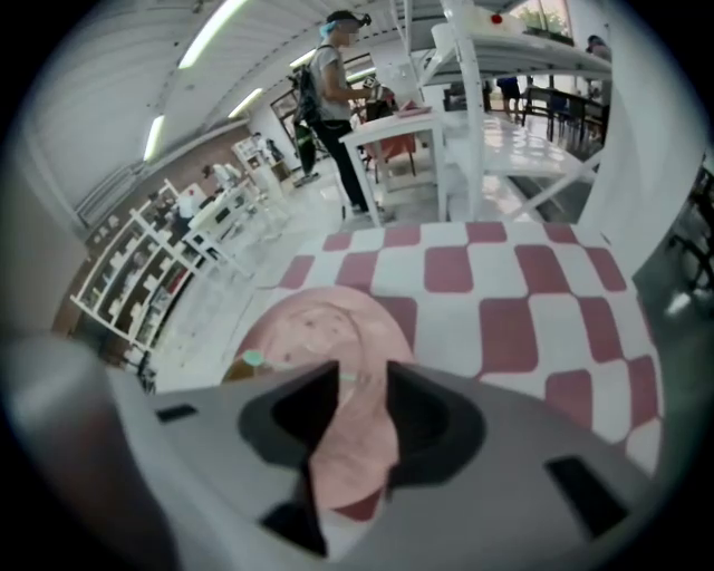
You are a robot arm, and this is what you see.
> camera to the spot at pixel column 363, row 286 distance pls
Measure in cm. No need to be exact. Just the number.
24
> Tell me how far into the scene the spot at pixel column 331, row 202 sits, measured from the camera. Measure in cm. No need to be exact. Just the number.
207
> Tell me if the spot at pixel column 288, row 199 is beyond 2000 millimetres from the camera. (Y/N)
Y
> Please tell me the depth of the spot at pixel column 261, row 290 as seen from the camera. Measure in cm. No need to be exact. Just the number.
148
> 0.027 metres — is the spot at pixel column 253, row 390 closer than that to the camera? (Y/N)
N
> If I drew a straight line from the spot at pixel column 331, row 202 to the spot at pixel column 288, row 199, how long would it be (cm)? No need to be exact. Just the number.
152
